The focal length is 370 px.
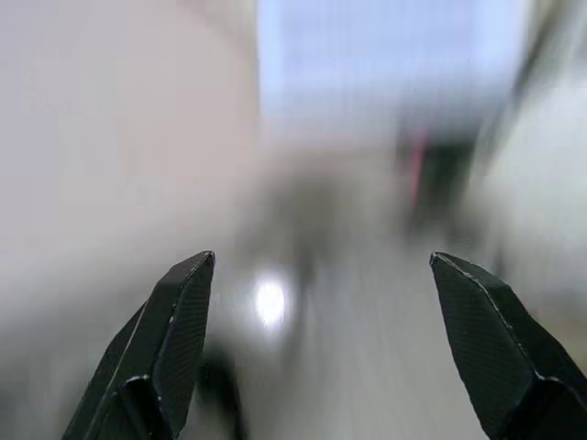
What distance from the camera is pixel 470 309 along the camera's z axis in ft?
0.28

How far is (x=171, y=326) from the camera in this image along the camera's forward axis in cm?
7.4

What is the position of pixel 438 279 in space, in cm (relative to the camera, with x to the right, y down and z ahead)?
(4.2, 1.8, 10.8)

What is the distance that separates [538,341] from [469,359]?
0.02 m

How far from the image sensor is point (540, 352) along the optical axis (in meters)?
0.07

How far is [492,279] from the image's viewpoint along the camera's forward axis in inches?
3.40

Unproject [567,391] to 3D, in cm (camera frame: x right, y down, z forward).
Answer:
(4.6, 3.0, 6.2)

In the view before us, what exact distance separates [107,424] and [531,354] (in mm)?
75

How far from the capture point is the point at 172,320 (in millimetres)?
75

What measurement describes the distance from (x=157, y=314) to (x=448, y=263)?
75 millimetres

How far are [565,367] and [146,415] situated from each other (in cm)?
7.6

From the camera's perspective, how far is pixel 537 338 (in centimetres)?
7.0

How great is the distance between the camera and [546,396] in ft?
0.21

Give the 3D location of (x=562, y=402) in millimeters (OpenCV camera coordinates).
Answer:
(46, 32, 63)

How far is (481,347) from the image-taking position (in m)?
0.08

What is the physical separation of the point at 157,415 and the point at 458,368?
0.07 metres

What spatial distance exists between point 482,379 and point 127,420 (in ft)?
0.24

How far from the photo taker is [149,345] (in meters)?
0.07
